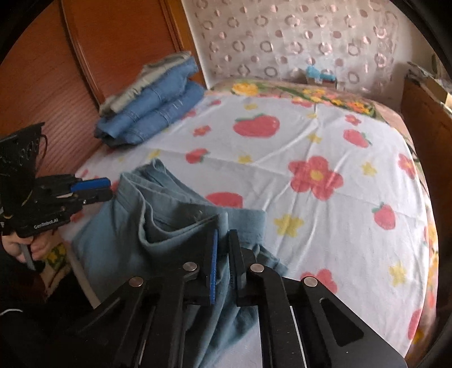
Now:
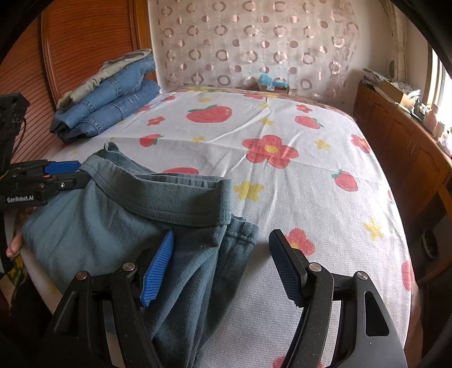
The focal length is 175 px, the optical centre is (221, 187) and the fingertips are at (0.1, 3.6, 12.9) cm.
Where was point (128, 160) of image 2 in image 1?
[172, 181]
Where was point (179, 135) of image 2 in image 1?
[225, 152]
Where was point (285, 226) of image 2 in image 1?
[315, 265]
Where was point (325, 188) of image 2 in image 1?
[363, 225]
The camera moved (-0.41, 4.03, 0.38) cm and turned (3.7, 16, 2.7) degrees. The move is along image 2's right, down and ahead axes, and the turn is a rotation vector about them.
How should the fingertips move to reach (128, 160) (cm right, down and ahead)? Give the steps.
Same point in image 1: (172, 181)
Lens distortion: too large to triangulate
Depth ≈ 18.5 cm
Right of the camera ≈ -11.1 cm
Down from the camera ≈ -3.2 cm
Offset = (right, down, depth) − fingertips = (-11.1, -3.2, 18.5) − (0.1, 3.6, 12.9) = (-11.2, -6.8, 5.6) cm
Is that point where the fingertips would close? no
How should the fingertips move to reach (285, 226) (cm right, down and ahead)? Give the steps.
Same point in image 1: (315, 265)
Lens distortion: too large to triangulate
Depth ≈ 13.0 cm
Right of the camera ≈ 5.1 cm
Down from the camera ≈ 3.1 cm
Offset = (right, down, depth) − fingertips = (5.1, 3.1, 13.0) − (0.1, 3.6, 12.9) = (5.0, -0.5, 0.1) cm
Is that point where the fingertips would close? maybe
